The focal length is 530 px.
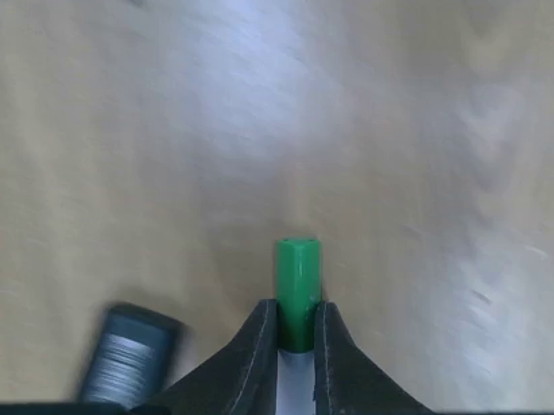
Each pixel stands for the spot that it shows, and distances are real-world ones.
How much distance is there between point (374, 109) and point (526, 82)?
0.142ft

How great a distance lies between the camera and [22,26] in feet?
0.50

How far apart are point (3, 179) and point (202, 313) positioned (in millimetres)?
68

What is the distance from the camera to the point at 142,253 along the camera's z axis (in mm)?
155

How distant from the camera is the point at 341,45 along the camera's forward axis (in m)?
0.15

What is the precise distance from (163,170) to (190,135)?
13 mm

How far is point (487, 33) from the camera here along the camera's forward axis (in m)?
0.14

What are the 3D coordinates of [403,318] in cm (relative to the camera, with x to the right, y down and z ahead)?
(3.8, 3.3, 15.2)

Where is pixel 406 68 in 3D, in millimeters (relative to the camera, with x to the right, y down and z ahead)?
(36, -38, 146)

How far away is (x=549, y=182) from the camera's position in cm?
14.6

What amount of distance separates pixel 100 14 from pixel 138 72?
0.02m

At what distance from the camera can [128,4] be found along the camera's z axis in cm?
14.9

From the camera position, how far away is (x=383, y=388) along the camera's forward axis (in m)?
0.08

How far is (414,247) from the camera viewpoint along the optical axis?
0.15 meters
